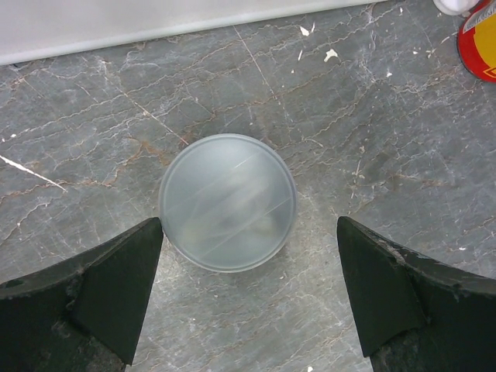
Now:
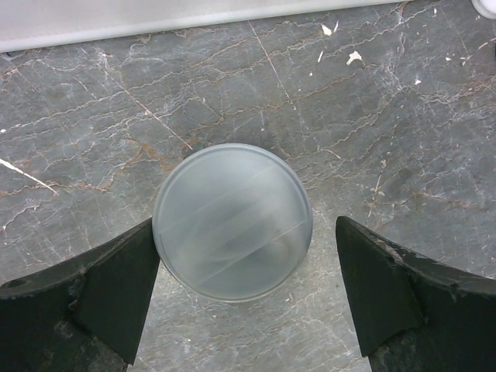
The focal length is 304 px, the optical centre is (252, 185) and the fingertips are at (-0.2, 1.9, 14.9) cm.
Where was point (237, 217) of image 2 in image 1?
[231, 196]
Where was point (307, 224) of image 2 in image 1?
[292, 201]
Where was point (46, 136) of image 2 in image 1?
[53, 138]
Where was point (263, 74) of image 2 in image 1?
[249, 74]
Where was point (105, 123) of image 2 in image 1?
[107, 124]
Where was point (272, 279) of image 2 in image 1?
[265, 249]
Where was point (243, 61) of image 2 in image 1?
[231, 62]
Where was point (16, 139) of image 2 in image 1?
[26, 143]
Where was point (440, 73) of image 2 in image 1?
[409, 65]
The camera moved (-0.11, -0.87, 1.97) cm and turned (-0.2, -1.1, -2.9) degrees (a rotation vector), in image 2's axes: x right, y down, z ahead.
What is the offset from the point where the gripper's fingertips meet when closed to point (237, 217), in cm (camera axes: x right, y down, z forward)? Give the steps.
In image 1: (231, 196)
Lens distortion: small
Corrected for the turn = (231, 196) rotated by (0.2, 1.1, 2.9) degrees = (236, 194)
Parallax in y = 194 − 217 = -23 px
Pixels from centre = 194 − 185 = 9 px
Depth = (focal length × move down − pixels from centre × move ahead) ÷ parallax = (304 × (-0.87) − 9 × 1.97) ÷ (-23) = (-264.48 − 17.73) ÷ (-23) = -282.21 ÷ (-23) = 12.3 cm
Right of the camera = (x − centre x) × depth ÷ focal length = (237 − 252) × 12.3 ÷ 304 = -0.6 cm
Down from the camera = (y − centre y) × depth ÷ focal length = (217 − 185) × 12.3 ÷ 304 = 1.3 cm
From the fingertips = (right, down, depth) − fingertips = (-0.6, 1.3, 12.3) − (-0.2, 1.9, 14.9) = (-0.4, -0.6, -2.6) cm
Between the fingers? no
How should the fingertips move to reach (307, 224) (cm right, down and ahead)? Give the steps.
In image 1: (292, 201)
Lens distortion: small
Corrected for the turn = (292, 201) rotated by (0.2, 1.1, 2.9) degrees = (297, 202)
Parallax in y = 202 − 224 = -22 px
Pixels from centre = 202 − 185 = 17 px
Depth = (focal length × move down − pixels from centre × move ahead) ÷ parallax = (304 × (-0.87) − 17 × 1.97) ÷ (-22) = (-264.48 − 33.49) ÷ (-22) = -297.97 ÷ (-22) = 13.5 cm
Right of the camera = (x − centre x) × depth ÷ focal length = (307 − 252) × 13.5 ÷ 304 = 2.4 cm
Down from the camera = (y − centre y) × depth ÷ focal length = (224 − 185) × 13.5 ÷ 304 = 1.7 cm
From the fingertips = (right, down, depth) − fingertips = (2.4, 1.7, 13.5) − (-0.2, 1.9, 14.9) = (2.6, -0.2, -1.4) cm
Between the fingers? maybe
